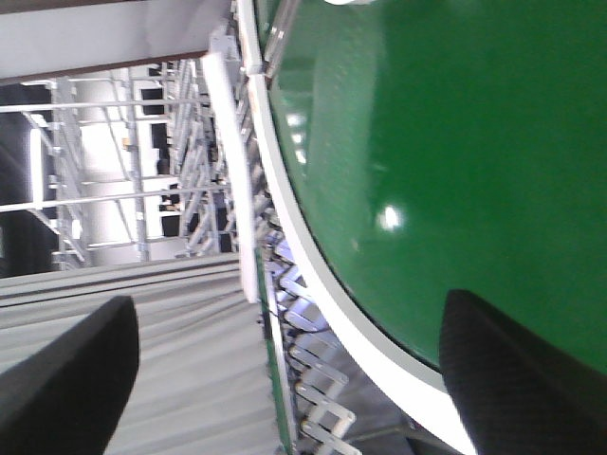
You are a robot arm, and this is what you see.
camera to point column 393, row 314 longer than camera to point column 75, row 366?
Yes
Checking: how far is point column 81, row 69 from my camera right now? (in inches) Round it.
78 inches
How far off is point column 393, row 314 from point column 584, row 317? (in inches) Round it.
14 inches
